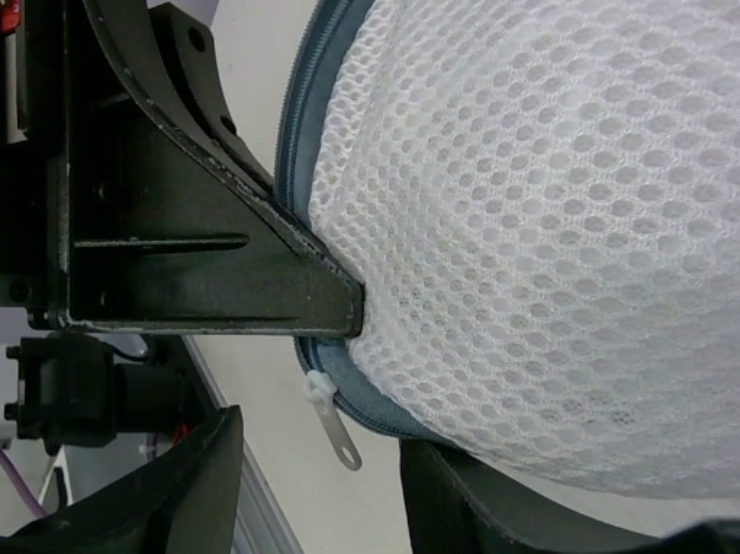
* **tool tip to the white padded cloth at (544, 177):** 82 mm
